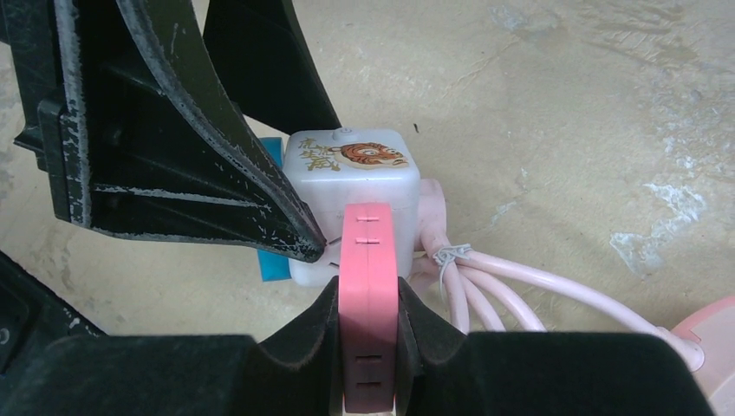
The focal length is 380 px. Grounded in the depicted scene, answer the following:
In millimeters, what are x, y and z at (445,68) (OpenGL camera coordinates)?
(50, 102, -262)

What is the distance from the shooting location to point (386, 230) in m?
0.120

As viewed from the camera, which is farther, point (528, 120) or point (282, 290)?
point (282, 290)

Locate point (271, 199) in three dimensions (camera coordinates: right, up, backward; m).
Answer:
(-0.035, 0.005, -0.127)

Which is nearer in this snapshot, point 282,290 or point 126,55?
point 126,55

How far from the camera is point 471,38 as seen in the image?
0.853ft

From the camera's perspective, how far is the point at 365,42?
280mm

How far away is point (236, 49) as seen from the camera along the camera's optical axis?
0.523 feet

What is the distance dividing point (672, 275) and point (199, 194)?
0.251 metres

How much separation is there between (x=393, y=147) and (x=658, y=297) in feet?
0.597

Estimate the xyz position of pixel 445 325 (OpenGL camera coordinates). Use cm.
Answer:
(1.6, -2.6, -8.6)

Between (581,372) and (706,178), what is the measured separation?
25.7 centimetres

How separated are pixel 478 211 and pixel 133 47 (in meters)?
0.207

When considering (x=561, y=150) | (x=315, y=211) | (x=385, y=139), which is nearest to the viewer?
(x=315, y=211)

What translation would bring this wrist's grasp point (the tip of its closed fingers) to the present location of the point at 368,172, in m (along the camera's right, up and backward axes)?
(0.000, 0.042, 0.002)

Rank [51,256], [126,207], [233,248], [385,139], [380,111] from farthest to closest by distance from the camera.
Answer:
[51,256], [233,248], [380,111], [385,139], [126,207]

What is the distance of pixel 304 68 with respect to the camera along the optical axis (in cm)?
16.5

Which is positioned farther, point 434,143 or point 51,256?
point 51,256

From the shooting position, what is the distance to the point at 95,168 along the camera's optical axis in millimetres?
101

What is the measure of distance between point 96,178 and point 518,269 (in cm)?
14.9

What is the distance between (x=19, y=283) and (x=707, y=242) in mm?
532

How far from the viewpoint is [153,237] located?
13.0 cm

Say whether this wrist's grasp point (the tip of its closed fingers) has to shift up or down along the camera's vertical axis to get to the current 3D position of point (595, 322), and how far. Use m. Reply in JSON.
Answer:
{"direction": "down", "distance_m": 0.039}

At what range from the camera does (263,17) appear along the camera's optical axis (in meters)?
0.149

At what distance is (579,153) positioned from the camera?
23.5 cm

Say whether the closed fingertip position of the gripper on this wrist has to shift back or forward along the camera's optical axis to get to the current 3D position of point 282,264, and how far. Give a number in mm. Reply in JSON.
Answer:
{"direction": "forward", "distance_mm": 33}

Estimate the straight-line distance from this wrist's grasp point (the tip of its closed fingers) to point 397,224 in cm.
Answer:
2.5
